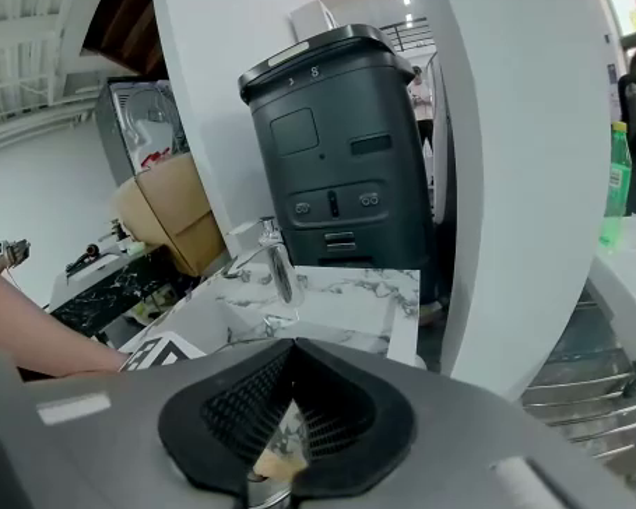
Question: Next: depth of point 241,70 minus depth of the tall black bin at 341,155.
(A) 34.1 centimeters (B) 18.2 centimeters (C) 9.8 centimeters
Answer: B

Question: Next: depth of point 168,141 minus depth of point 468,325.
(A) 40.6 centimeters (B) 88.8 centimeters
Answer: B

Question: Next: depth of point 312,171 minus depth of point 273,301.
(A) 42.4 centimeters (B) 22.3 centimeters
Answer: B

Question: Next: depth of point 330,193 minus depth of point 369,85.
(A) 67.0 centimeters (B) 18.6 centimeters (C) 35.4 centimeters (D) 127.1 centimeters
Answer: B

Question: The tall black bin at 341,155 is how far from point 168,141?
(A) 146.7 centimeters (B) 102.4 centimeters
Answer: A

Question: How far apart, point to point, are point 273,301 and point 330,193?
(A) 78.0 centimeters (B) 151.7 centimeters (C) 40.1 centimeters (D) 295.1 centimeters
Answer: C

